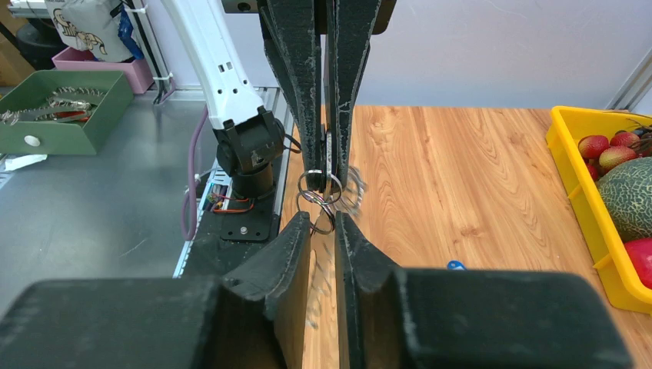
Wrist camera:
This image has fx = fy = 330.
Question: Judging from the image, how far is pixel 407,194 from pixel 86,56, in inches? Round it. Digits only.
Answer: 29

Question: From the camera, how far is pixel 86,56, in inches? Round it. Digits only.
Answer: 28

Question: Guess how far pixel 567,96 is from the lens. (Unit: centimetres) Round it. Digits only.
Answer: 73

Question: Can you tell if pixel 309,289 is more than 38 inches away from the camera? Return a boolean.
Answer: false

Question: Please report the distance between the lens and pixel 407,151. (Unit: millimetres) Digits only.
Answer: 607

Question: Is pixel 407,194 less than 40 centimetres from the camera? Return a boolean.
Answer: false

